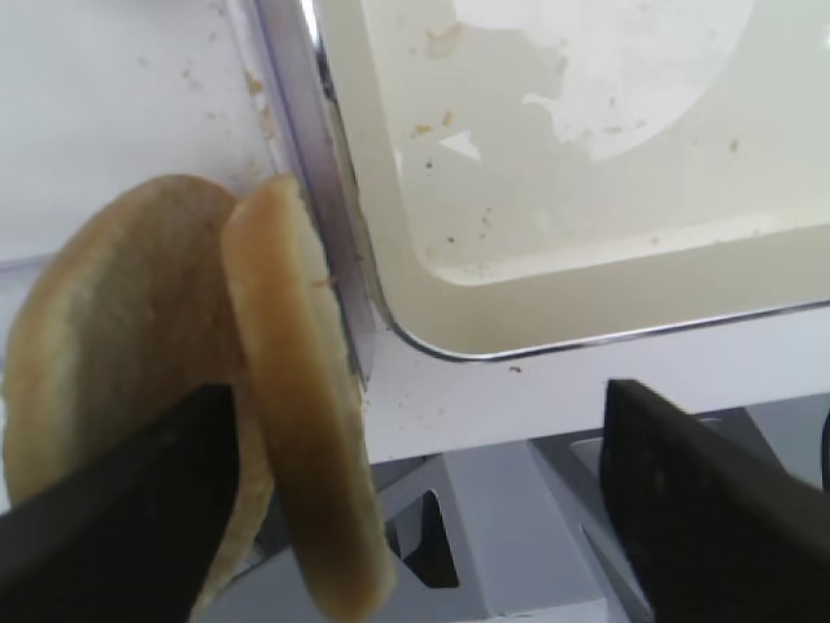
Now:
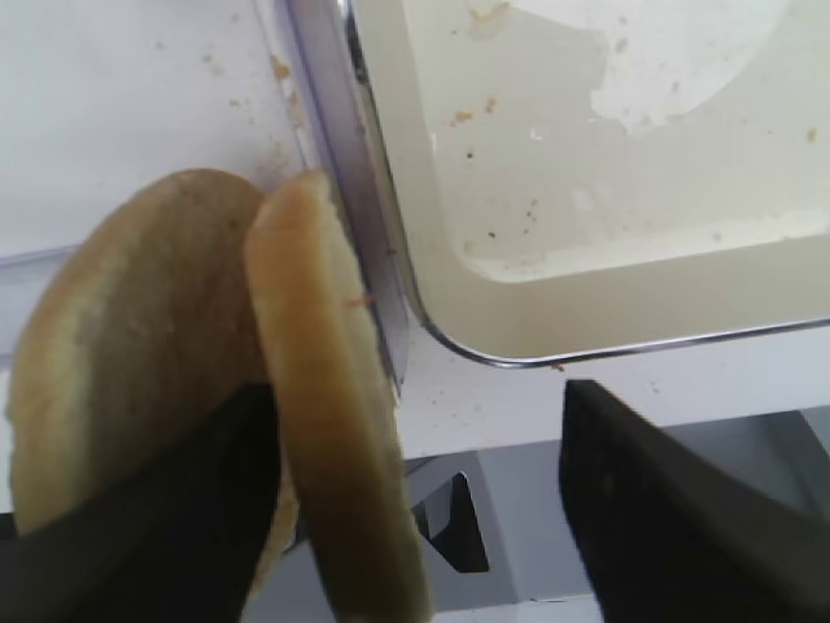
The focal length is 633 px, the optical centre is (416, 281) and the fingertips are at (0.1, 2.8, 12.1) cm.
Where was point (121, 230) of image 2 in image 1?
[108, 225]
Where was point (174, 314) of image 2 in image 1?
[155, 305]
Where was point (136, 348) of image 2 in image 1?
[121, 333]
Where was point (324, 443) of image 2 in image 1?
[292, 404]
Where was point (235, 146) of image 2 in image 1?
[211, 156]
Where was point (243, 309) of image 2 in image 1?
[218, 304]
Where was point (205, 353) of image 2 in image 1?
[182, 342]
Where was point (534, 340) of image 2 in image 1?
[492, 338]
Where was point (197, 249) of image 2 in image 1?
[176, 247]
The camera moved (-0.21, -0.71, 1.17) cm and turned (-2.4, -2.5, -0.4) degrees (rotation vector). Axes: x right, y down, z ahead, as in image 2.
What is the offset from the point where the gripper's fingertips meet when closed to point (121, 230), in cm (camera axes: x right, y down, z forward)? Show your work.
Match in image 1: (108, 225)
Lens distortion: small
With the camera's turn undone = (108, 225) rotated by (2.4, 2.5, 0.4) degrees = (141, 198)
Disparity in y = 198 - 230 = -32 px
Pixels from centre = 198 - 281 = -83 px
Depth = (focal length * move down - pixels from centre * move ahead) / disparity = (633 * (-0.71) - (-83) * 1.17) / (-32) = (-449.43 - (-97.11)) / (-32) = -352.32 / (-32) = 11.0 cm
Right of the camera = (x - centre x) * depth / focal length = (121 - 416) * 11.0 / 633 = -5.1 cm
Down from the camera = (y - centre y) * depth / focal length = (230 - 281) * 11.0 / 633 = -0.9 cm
From the fingertips = (right, down, depth) - fingertips = (-5.1, -0.9, 11.0) - (0.1, 2.8, 12.1) = (-5.2, -3.7, -1.1) cm
Is that point where the fingertips would close? no
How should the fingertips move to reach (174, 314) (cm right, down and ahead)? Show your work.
Match in image 1: (155, 305)
Lens distortion: small
With the camera's turn undone = (155, 305) rotated by (2.4, 2.5, 0.4) degrees = (187, 277)
Disparity in y = 277 - 314 = -37 px
Pixels from centre = 277 - 281 = -4 px
Depth = (focal length * move down - pixels from centre * move ahead) / disparity = (633 * (-0.71) - (-4) * 1.17) / (-37) = (-449.43 - (-4.68)) / (-37) = -444.75 / (-37) = 12.0 cm
Right of the camera = (x - centre x) * depth / focal length = (174 - 416) * 12.0 / 633 = -4.6 cm
Down from the camera = (y - centre y) * depth / focal length = (314 - 281) * 12.0 / 633 = 0.6 cm
From the fingertips = (right, down, depth) - fingertips = (-4.6, 0.6, 12.0) - (0.1, 2.8, 12.1) = (-4.7, -2.2, -0.1) cm
Is that point where the fingertips would close? no
